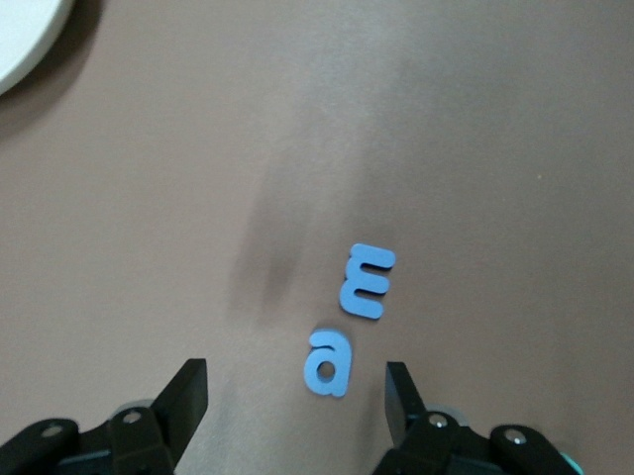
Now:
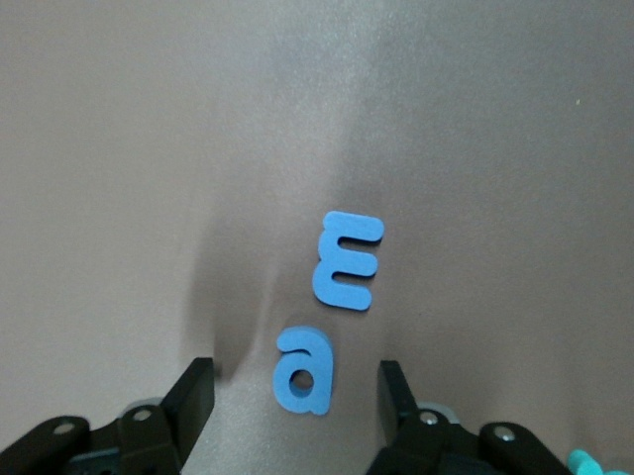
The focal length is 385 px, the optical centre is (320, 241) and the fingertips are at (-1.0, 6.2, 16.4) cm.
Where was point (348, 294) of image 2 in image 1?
[365, 306]
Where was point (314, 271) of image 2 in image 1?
[341, 287]
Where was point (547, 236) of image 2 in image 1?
[514, 272]
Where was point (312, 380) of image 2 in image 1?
[334, 370]
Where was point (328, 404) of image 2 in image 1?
[345, 389]
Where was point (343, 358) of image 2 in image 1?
[359, 354]
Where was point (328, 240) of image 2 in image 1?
[353, 265]
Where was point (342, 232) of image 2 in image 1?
[364, 259]
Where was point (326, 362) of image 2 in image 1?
[346, 357]
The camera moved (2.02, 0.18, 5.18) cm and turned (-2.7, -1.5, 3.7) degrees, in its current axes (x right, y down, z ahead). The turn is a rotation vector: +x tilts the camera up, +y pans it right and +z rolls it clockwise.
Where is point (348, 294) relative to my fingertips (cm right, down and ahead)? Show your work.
Match in image 1: (365, 306)
Lens distortion: small
Corrected for the turn = (365, 306) rotated by (2.7, 1.5, -3.7) degrees = (378, 284)
Shift in x = 378 - 348 = 30 px
Pixels from centre = 378 - 320 = 58 px
Depth = (focal length × move right - pixels from centre × move ahead) / shift = (385 × 2.02 - 58 × 5.18) / 30 = (777.7 - 300.44) / 30 = 477.26 / 30 = 15.9 cm
Right of the camera = (x - centre x) × depth / focal length = (348 - 320) × 15.9 / 385 = 1.2 cm
Down from the camera = (y - centre y) × depth / focal length = (294 - 241) × 15.9 / 385 = 2.2 cm
From the fingertips = (right, down, depth) - fingertips = (1.2, 2.2, 15.9) - (-1.0, 6.2, 16.4) = (2.2, -4.0, -0.5) cm
Between the fingers? no
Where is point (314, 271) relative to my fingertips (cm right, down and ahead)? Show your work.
Match in image 1: (341, 287)
Lens distortion: small
Corrected for the turn = (341, 287) rotated by (2.7, 1.5, -3.7) degrees = (353, 267)
Shift in x = 353 - 314 = 39 px
Pixels from centre = 353 - 320 = 33 px
Depth = (focal length × move right - pixels from centre × move ahead) / shift = (385 × 2.02 - 33 × 5.18) / 39 = (777.7 - 170.94) / 39 = 606.76 / 39 = 15.6 cm
Right of the camera = (x - centre x) × depth / focal length = (314 - 320) × 15.6 / 385 = -0.2 cm
Down from the camera = (y - centre y) × depth / focal length = (271 - 241) × 15.6 / 385 = 1.2 cm
From the fingertips = (right, down, depth) - fingertips = (-0.2, 1.2, 15.6) - (-1.0, 6.2, 16.4) = (0.8, -5.0, -0.8) cm
Between the fingers? no
